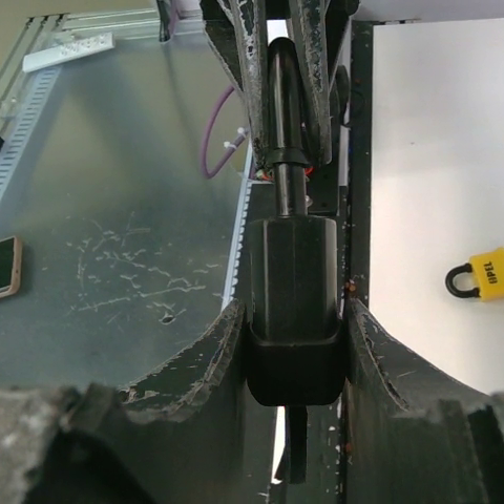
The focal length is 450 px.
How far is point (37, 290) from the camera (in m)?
0.52
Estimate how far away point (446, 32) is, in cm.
64.0
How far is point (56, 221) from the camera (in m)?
0.57
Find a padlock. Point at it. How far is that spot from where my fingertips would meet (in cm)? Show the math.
Where the fingertips would meet: at (297, 307), depth ≈ 14.9 cm
Padlock: at (491, 267), depth ≈ 43.0 cm
Ahead = object depth − fingertip depth = 43.0 − 14.9 = 28.1 cm
Right of the fingertips ≈ 18.4 cm
Down from the fingertips ≈ -0.4 cm
Total distance = √(ahead² + right² + down²) = √(28.1² + 18.4² + (-0.4)²) = 33.6 cm
